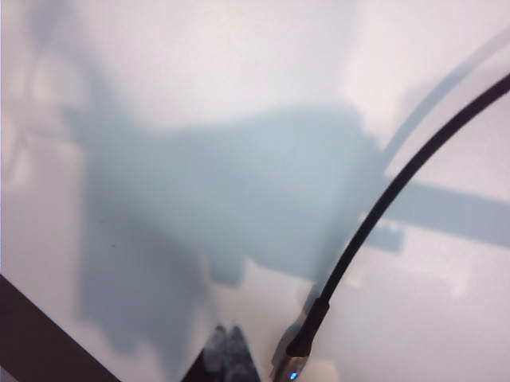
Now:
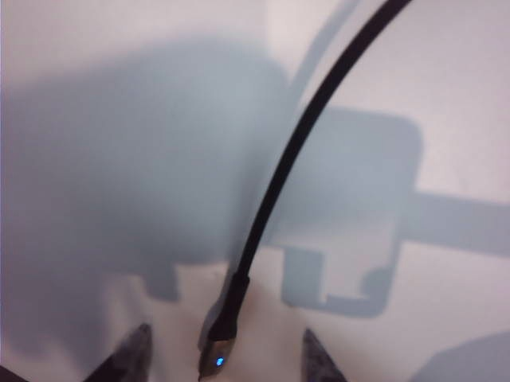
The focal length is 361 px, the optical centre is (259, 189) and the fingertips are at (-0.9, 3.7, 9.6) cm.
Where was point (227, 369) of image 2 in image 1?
[298, 381]
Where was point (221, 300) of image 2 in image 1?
[301, 318]
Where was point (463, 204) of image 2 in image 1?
out of view
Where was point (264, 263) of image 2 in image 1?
[343, 295]
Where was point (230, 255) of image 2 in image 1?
[314, 280]
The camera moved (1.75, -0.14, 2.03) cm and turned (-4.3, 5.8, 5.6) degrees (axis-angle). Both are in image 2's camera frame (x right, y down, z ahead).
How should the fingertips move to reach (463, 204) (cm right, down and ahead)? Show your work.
Same point in image 1: out of view, so can't triangulate
Depth ≈ 9.8 cm
Right of the camera = (x − centre x) × depth ÷ focal length = (463 − 259) × 9.8 ÷ 361 = 5.5 cm
Down from the camera = (y − centre y) × depth ÷ focal length = (204 − 189) × 9.8 ÷ 361 = 0.4 cm
From the fingertips = (right, down, depth) − fingertips = (5.5, 0.4, 9.8) − (-0.9, 3.7, 9.6) = (6.4, -3.3, 0.2) cm
Between the fingers? no
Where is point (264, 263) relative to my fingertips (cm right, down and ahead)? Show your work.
Same point in image 1: (343, 295)
Lens distortion: small
Corrected for the turn = (343, 295) rotated by (4.3, -5.8, -5.6) degrees = (312, 258)
Shift in x = 312 − 264 = 48 px
Pixels from centre = 312 − 259 = 53 px
Depth = (focal length × move right − pixels from centre × move ahead) ÷ shift = (361 × 1.75 − 53 × 2.03) ÷ 48 = (631.75 − 107.59) ÷ 48 = 524.16 ÷ 48 = 10.9 cm
Right of the camera = (x − centre x) × depth ÷ focal length = (264 − 259) × 10.9 ÷ 361 = 0.2 cm
Down from the camera = (y − centre y) × depth ÷ focal length = (263 − 189) × 10.9 ÷ 361 = 2.2 cm
From the fingertips = (right, down, depth) − fingertips = (0.2, 2.2, 10.9) − (-0.9, 3.7, 9.6) = (1.1, -1.5, 1.3) cm
Between the fingers? no
